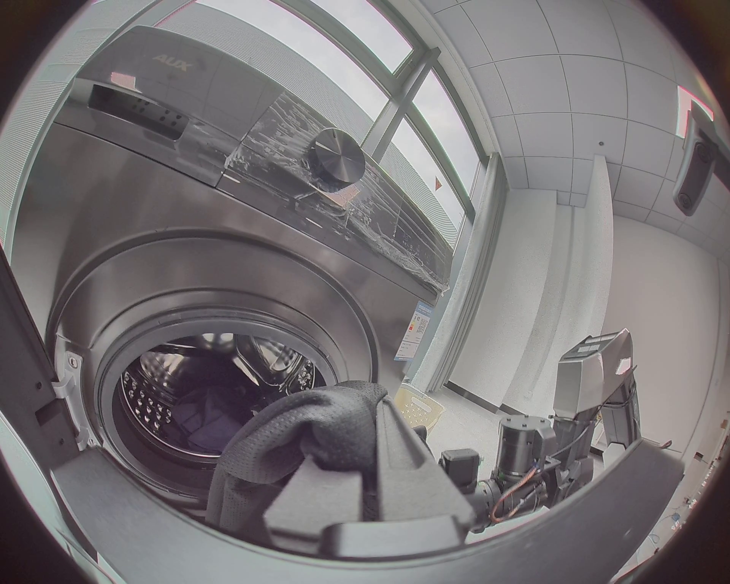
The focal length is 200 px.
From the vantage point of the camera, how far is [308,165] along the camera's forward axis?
0.153m

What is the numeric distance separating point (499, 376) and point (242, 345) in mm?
2394

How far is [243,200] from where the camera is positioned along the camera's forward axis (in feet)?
0.439

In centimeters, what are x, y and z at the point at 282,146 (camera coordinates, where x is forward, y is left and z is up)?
(13.5, 6.9, 12.1)

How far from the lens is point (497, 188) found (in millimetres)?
1924

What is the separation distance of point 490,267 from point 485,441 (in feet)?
6.135

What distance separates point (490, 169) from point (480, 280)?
1361mm

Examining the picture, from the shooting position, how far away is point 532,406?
163.8cm

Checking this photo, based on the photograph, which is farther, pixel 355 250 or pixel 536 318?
pixel 536 318

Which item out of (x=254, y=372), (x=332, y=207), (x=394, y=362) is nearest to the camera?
(x=332, y=207)

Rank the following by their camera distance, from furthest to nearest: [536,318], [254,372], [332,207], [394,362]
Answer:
[536,318]
[254,372]
[394,362]
[332,207]

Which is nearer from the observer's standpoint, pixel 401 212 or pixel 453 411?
pixel 401 212

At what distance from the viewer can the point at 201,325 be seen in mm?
139

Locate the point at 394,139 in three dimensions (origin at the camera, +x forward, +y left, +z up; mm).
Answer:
(1101, -193, 998)

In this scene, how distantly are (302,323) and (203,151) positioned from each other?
7.27 inches

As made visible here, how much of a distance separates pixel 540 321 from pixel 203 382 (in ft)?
9.315

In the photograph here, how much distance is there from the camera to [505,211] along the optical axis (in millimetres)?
2219

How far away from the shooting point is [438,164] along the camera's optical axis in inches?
56.61

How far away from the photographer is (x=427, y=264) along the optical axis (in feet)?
0.973

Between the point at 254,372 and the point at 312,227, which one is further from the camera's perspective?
the point at 254,372

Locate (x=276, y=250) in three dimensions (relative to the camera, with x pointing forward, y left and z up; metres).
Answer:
(0.167, 0.080, 0.036)

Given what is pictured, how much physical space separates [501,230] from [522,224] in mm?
298

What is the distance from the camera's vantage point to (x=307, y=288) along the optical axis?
20.0 cm
